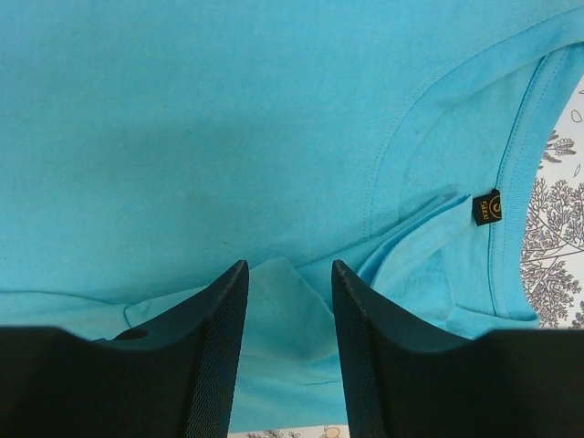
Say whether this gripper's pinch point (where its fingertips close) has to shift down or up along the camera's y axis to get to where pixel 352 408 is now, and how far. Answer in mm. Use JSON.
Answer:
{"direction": "down", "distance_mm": 31}

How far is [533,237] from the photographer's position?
0.22 m

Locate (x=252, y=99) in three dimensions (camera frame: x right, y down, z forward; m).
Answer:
(-0.019, -0.059, 0.169)

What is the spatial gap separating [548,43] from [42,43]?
0.795 feet

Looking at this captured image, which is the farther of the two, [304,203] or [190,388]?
[304,203]

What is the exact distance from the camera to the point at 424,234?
0.20 m

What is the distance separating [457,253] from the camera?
0.688 ft

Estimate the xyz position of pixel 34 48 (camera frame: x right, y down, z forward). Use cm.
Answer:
(-10.9, -7.3, 14.9)

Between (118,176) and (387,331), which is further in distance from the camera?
(118,176)

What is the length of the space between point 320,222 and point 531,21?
14.9cm

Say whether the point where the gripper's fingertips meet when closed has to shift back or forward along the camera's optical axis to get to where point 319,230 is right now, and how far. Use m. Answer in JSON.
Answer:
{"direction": "forward", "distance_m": 0.042}

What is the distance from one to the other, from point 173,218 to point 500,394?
0.538 feet

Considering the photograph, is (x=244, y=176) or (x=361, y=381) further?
(x=244, y=176)

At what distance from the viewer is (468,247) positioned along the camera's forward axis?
0.21 metres

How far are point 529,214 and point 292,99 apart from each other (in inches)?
6.21

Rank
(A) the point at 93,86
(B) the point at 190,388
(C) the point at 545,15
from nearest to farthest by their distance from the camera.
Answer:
(B) the point at 190,388
(A) the point at 93,86
(C) the point at 545,15

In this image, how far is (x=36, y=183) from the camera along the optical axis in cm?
16.2

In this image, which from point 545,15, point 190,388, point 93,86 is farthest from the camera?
point 545,15

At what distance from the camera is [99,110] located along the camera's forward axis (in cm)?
15.9

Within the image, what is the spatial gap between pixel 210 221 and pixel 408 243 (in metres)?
0.11

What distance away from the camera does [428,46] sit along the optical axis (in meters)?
0.18

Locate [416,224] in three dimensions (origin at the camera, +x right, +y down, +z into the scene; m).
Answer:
(0.068, 0.001, 0.197)

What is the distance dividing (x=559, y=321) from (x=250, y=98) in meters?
0.24

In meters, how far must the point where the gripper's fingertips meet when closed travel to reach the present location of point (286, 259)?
0.04

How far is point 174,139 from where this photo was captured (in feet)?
0.55

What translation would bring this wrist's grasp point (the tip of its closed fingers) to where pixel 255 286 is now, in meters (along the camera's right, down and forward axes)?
(-0.017, 0.014, 0.037)

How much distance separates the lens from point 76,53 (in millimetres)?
152
